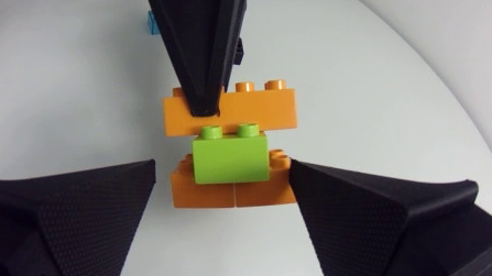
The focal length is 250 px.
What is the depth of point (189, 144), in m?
0.221
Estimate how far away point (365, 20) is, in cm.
52.2
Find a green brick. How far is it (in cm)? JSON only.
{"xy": [230, 158], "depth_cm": 10.4}
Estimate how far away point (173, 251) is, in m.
0.159
